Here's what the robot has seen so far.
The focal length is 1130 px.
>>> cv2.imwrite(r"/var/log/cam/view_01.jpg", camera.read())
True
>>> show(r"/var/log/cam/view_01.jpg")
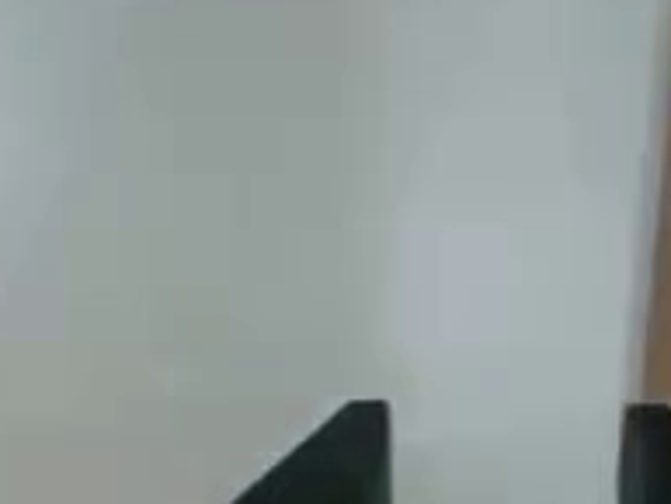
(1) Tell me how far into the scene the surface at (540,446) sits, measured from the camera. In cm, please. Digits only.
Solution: 20.5
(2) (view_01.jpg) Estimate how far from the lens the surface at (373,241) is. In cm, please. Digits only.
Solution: 20.1
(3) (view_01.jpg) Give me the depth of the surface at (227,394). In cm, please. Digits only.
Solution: 21.4
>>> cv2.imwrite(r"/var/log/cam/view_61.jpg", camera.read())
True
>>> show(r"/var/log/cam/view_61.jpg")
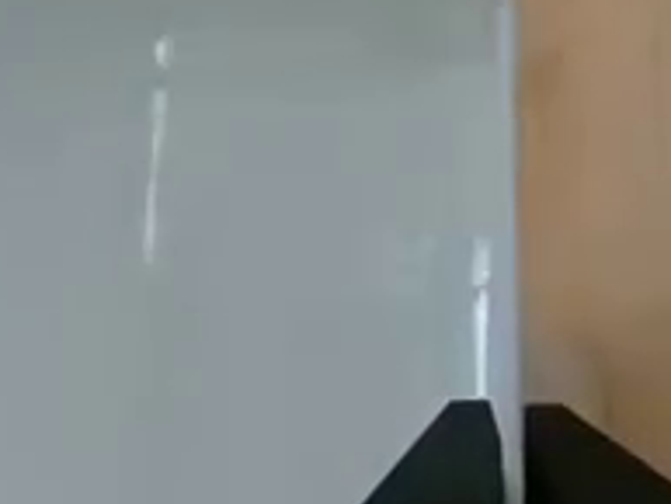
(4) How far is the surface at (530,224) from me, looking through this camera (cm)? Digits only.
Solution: 33.0
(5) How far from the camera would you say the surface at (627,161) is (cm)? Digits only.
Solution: 31.7
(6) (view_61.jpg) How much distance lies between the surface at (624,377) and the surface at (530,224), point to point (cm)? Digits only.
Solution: 5.3
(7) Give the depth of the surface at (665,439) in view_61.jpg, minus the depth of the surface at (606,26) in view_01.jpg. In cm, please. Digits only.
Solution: 11.7
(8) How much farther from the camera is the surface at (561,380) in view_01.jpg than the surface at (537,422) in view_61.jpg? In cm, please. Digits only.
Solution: 10.2
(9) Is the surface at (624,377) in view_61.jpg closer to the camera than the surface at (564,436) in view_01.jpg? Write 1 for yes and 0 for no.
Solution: 0
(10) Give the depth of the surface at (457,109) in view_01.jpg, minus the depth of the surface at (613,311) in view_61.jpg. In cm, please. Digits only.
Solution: -12.1
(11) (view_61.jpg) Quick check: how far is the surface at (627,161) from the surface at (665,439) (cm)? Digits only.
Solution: 7.9
